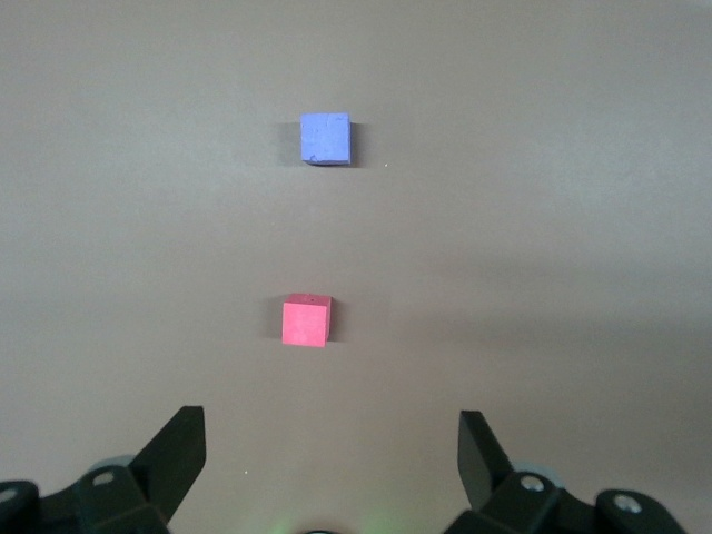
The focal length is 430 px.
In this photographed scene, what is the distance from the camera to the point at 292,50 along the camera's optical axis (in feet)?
1.938

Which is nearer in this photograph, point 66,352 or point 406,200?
point 406,200

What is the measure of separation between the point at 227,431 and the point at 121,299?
0.862 feet

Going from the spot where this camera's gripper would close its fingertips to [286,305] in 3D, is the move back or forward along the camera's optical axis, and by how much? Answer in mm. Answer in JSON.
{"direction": "forward", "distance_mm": 425}

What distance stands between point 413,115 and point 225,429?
1.835 feet

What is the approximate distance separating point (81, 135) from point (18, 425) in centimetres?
47.7

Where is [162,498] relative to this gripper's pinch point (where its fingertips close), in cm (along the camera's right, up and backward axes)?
(-4.6, -0.3, 4.1)

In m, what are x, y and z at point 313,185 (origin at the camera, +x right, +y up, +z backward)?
(-0.067, 0.124, -0.620)

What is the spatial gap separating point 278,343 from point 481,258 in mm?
329

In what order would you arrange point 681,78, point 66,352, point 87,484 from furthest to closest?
point 66,352 → point 681,78 → point 87,484

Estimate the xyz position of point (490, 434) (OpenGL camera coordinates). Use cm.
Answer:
(4.1, -5.1, -13.3)

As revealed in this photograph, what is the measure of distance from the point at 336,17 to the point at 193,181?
0.998 feet

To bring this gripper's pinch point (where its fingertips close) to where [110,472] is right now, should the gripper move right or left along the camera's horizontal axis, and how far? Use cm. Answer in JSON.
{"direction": "left", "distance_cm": 5.1}

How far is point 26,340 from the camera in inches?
26.36

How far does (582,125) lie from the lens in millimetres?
597

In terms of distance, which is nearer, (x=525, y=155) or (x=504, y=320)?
(x=525, y=155)

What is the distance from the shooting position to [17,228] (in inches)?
25.24

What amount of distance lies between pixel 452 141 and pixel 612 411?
0.480 m

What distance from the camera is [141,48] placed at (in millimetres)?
595

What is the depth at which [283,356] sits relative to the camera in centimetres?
66.3

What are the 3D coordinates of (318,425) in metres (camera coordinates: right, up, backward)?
(-0.064, -0.243, -0.680)

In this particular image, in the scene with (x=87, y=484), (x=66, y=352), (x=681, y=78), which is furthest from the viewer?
(x=66, y=352)

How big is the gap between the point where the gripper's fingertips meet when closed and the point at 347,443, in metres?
0.561

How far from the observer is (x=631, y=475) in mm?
679

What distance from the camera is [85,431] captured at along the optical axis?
69.2 cm

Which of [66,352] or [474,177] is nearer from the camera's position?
[474,177]

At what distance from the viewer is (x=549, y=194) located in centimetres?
61.3
